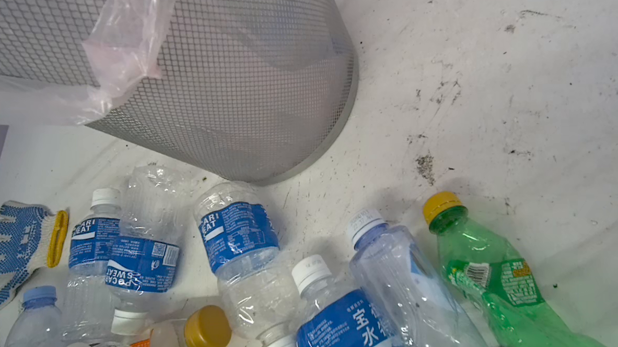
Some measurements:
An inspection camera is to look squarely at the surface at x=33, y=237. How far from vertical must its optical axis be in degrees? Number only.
5
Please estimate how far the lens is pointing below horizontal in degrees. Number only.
58
